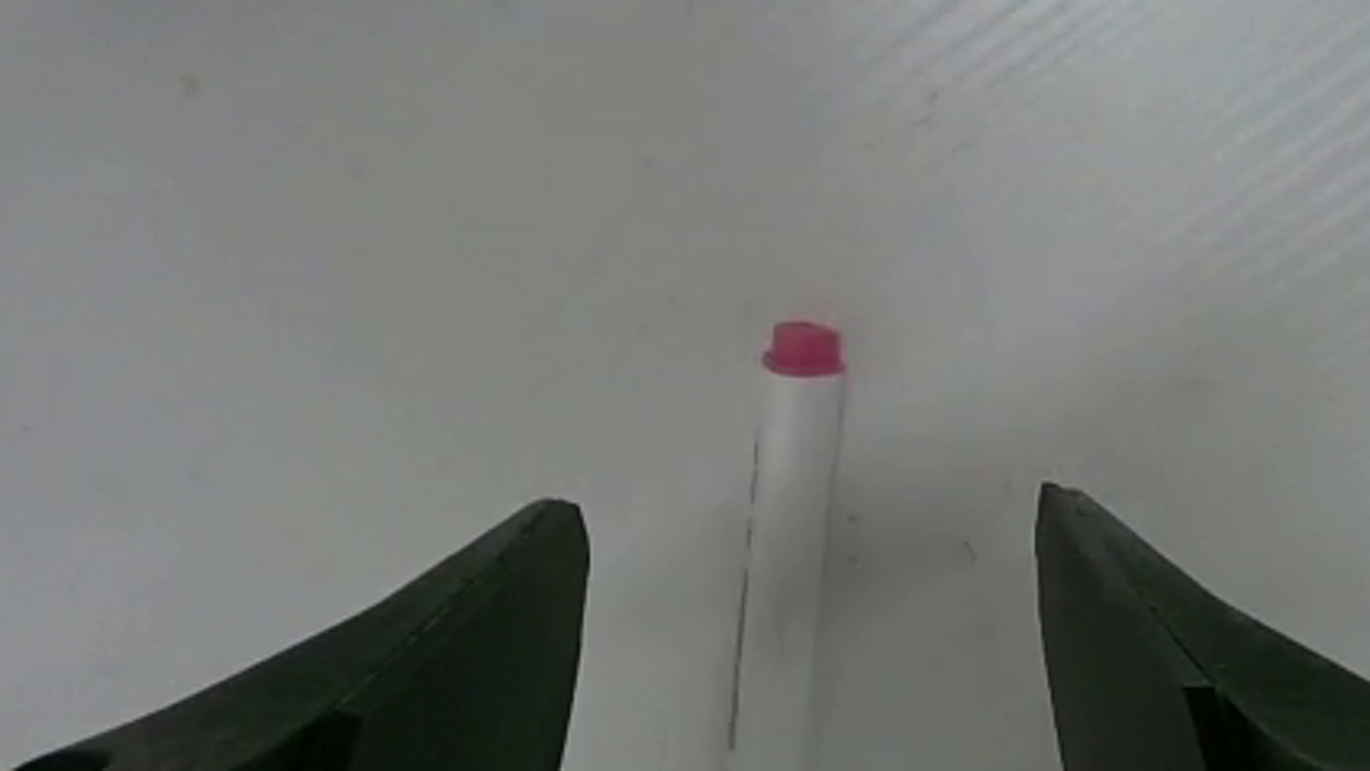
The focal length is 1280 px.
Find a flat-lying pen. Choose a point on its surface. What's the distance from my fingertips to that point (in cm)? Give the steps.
Where the fingertips would meet: pixel (809, 522), depth ~ 14.9 cm
Flat-lying pen: pixel (775, 675), depth ~ 22.0 cm
Ahead = object depth - fingertip depth = 22.0 - 14.9 = 7.1 cm
Right of the fingertips ~ -0.8 cm
Down from the fingertips ~ 3.6 cm
Straight-line distance = sqrt(ahead**2 + right**2 + down**2) = sqrt(7.1**2 + (-0.8)**2 + 3.6**2) = 8.0 cm
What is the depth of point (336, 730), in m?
0.082
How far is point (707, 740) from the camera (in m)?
0.225
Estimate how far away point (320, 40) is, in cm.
22.0
